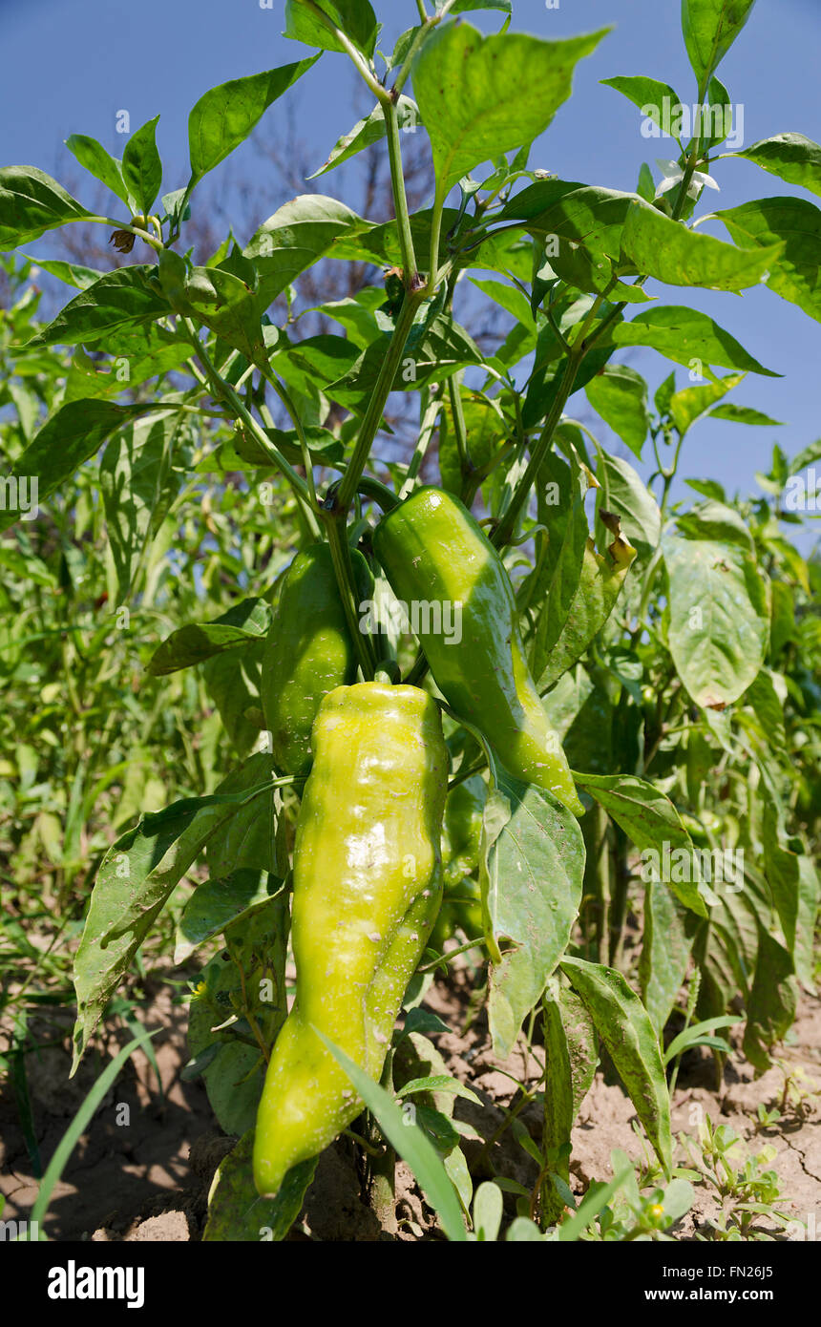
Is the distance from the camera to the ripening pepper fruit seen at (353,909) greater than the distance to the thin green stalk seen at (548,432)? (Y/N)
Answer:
N.
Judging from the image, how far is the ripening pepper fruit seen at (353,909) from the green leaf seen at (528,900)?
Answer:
0.047 m.
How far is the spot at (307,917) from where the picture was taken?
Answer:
0.279 m.
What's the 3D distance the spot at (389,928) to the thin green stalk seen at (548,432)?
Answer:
0.160 m.
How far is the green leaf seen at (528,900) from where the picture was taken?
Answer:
0.281 m.
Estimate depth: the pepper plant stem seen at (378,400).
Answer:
0.306 m.
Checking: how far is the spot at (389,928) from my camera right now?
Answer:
0.282 m.
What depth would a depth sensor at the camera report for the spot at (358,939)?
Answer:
0.274 m.
